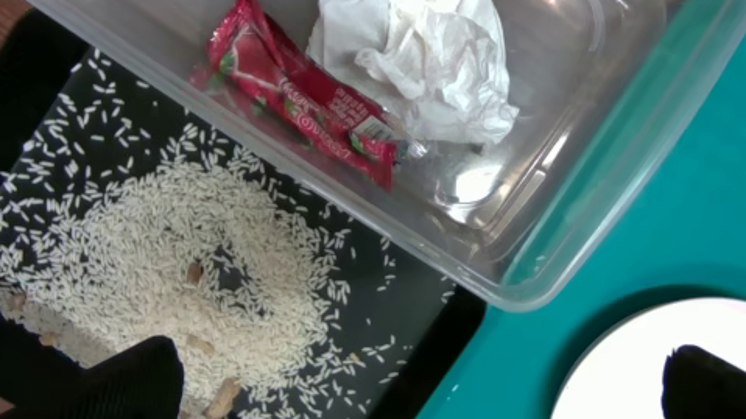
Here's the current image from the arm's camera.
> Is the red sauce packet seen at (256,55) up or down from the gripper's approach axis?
Move the gripper up.
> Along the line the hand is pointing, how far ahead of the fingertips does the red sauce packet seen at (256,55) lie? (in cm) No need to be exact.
Approximately 18 centimetres.
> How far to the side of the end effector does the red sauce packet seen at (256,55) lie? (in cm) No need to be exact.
Roughly 8 centimetres left.
